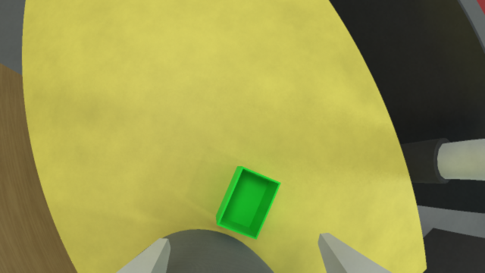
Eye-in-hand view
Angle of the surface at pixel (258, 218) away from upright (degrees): 0
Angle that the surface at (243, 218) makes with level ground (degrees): 0
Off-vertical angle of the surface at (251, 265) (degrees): 2
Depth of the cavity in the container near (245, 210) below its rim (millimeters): 43
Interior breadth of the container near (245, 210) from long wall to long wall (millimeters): 44
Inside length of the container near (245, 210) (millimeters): 66
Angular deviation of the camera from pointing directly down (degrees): 11
